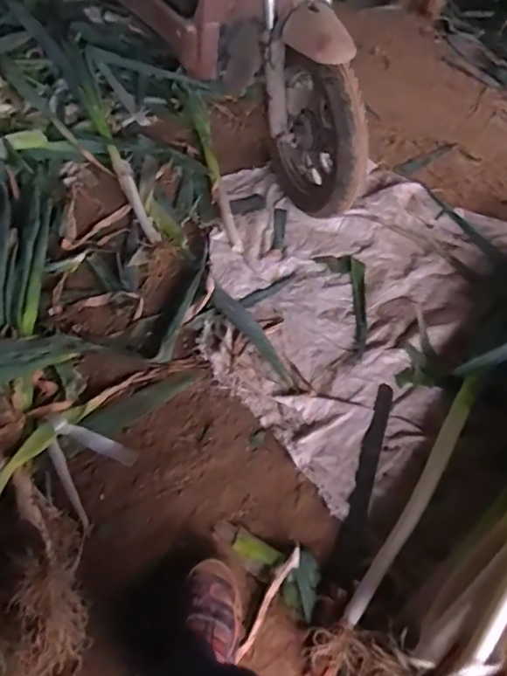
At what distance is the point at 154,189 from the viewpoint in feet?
3.91

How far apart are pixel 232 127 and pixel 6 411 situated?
3.130ft

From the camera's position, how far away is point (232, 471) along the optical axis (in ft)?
2.72

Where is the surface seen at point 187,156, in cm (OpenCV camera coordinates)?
(-15.7, -43.2, 124.7)

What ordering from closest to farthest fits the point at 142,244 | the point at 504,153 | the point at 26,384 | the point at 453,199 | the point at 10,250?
the point at 26,384 < the point at 10,250 < the point at 142,244 < the point at 453,199 < the point at 504,153

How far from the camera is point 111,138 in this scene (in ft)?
4.12

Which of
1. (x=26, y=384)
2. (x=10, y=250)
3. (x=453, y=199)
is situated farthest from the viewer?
(x=453, y=199)

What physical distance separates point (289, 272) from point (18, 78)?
77.2 cm

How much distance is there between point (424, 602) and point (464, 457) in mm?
251

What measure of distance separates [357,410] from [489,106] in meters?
1.06

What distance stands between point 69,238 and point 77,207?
0.324ft

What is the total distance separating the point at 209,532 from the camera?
0.77m

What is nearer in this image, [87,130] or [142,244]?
[142,244]

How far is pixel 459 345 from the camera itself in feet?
3.23

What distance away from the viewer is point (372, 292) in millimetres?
1067

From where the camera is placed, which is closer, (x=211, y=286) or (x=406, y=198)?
(x=211, y=286)

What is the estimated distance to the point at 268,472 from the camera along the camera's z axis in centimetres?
83.2

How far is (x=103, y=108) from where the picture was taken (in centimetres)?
128.9

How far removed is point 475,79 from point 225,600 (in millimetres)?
1563

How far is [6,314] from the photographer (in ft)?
2.93

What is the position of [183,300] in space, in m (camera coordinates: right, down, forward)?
(-0.136, -0.072, 1.010)

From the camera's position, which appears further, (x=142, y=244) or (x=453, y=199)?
(x=453, y=199)

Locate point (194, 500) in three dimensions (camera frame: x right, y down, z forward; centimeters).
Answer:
(-9.0, 24.7, 79.9)
